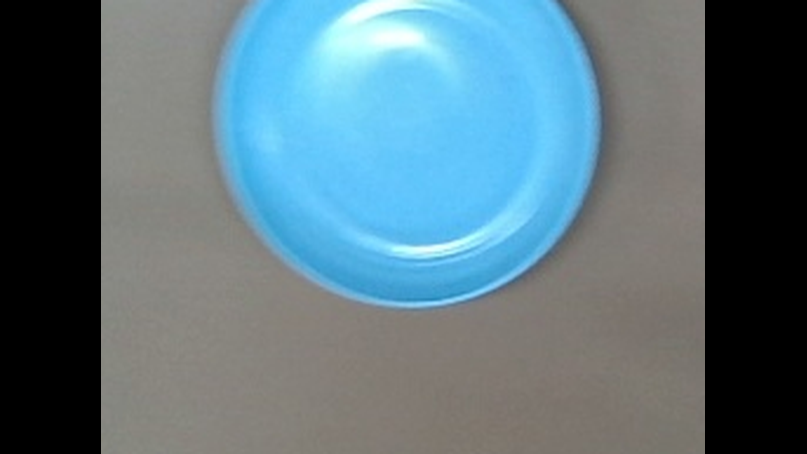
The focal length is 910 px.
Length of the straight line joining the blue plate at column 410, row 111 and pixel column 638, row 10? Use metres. 0.134
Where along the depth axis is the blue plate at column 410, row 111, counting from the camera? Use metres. 0.498
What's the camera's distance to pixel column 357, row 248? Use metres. 0.515
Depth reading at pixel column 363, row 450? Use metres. 0.553
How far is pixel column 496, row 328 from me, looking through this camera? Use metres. 0.523
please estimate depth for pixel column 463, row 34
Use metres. 0.484
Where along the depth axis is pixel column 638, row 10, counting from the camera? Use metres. 0.473
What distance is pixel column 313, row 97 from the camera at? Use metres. 0.505
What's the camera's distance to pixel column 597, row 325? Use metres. 0.513
